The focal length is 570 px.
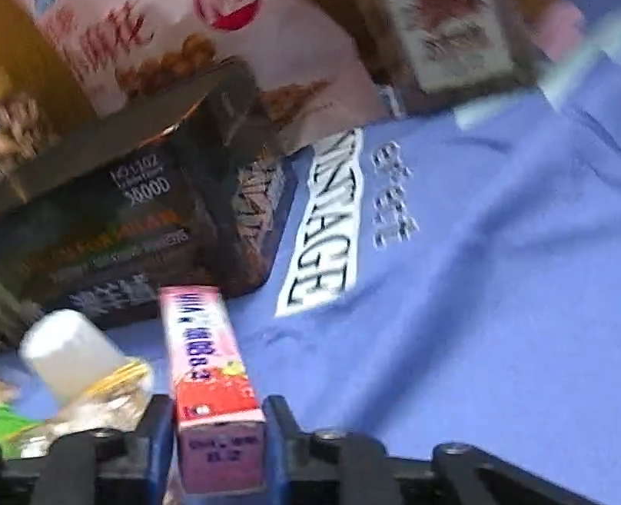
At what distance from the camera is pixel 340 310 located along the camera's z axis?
20.8 cm

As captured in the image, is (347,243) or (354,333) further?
(347,243)

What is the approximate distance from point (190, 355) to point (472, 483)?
0.085m

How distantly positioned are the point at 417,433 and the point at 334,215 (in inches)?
5.70

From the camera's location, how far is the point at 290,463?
9.4cm

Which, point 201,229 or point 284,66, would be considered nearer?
point 201,229

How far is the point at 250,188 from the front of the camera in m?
0.274

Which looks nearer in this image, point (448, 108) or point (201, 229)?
point (201, 229)

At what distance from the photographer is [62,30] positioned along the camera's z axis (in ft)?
1.180

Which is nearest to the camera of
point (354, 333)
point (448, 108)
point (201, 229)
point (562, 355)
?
point (562, 355)

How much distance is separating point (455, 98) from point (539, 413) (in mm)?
212

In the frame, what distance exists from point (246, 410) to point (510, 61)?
25.3 cm

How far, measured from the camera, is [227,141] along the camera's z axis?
266 millimetres

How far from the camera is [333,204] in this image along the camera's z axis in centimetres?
28.9

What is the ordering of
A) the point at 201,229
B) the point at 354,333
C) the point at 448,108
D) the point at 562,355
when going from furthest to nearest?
the point at 448,108 > the point at 201,229 > the point at 354,333 > the point at 562,355

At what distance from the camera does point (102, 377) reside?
209mm

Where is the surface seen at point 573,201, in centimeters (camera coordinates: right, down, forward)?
(9.6, -1.9, 19.1)

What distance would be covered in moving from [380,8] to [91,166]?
177 millimetres

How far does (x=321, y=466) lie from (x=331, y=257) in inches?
6.28

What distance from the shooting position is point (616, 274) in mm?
162

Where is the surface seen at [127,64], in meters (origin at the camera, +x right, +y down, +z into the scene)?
(-0.119, -0.128, 0.355)

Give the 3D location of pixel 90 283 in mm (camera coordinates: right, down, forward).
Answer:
(-107, 15, 264)

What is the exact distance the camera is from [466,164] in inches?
9.98
